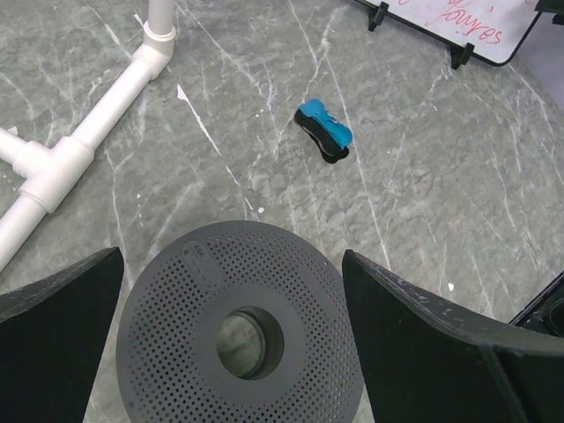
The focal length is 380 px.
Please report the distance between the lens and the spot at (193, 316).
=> Roughly 28.5 centimeters
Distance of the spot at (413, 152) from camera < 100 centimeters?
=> Yes
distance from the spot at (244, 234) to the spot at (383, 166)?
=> Roughly 24.9 centimeters
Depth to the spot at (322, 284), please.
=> Roughly 33.2 centimeters
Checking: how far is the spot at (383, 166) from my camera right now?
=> Roughly 49.8 centimeters
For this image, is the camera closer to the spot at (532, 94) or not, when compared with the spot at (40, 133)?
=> No
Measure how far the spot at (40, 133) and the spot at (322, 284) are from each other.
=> Roughly 30.9 centimeters
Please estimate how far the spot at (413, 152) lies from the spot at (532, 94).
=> Roughly 31.1 centimeters
